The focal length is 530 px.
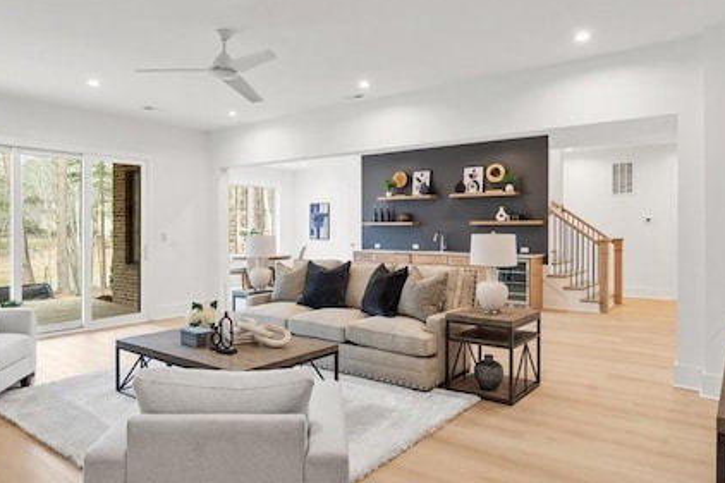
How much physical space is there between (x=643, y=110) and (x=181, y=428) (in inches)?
177

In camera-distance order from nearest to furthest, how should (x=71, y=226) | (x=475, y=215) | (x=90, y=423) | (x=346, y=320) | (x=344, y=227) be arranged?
(x=90, y=423)
(x=346, y=320)
(x=71, y=226)
(x=475, y=215)
(x=344, y=227)

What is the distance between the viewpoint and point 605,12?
12.7 feet

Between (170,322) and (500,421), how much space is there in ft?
16.9

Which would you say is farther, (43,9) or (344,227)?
(344,227)

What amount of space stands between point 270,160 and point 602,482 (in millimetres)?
5787

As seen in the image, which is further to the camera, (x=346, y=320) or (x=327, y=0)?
(x=346, y=320)

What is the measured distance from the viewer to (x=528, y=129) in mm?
5187

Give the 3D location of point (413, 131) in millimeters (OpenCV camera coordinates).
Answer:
(556, -1229, 5981)

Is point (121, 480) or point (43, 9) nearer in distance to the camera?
point (121, 480)

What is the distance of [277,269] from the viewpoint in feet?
18.5

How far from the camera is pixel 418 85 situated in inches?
225

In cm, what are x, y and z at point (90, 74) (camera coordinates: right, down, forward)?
(-270, -165, 513)

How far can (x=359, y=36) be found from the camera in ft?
14.1

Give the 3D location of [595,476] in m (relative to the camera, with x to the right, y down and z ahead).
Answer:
(1.18, 1.20, 2.76)

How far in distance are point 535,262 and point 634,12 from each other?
4.67 m

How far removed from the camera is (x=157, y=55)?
464 cm

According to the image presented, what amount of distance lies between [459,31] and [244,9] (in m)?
1.66

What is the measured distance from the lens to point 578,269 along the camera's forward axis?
876 cm

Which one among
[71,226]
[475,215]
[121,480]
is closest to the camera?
[121,480]

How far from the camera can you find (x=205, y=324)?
367 cm

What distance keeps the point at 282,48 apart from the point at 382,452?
332 cm

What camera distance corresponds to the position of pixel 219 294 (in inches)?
319
